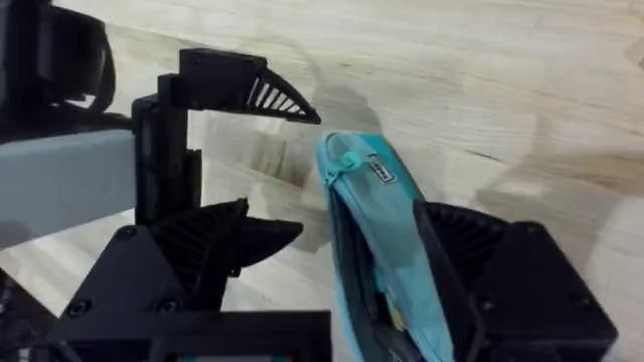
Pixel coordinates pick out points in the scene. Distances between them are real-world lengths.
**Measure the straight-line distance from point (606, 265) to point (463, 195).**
Close to 121 mm.

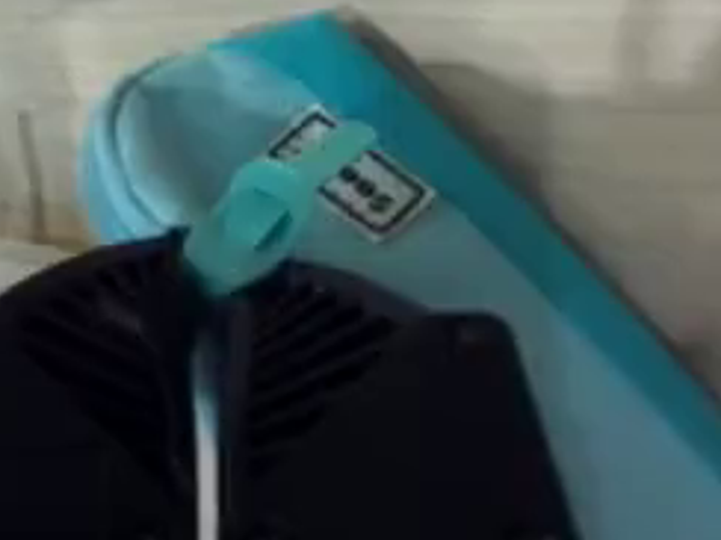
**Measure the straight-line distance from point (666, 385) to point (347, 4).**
Close to 116 mm.

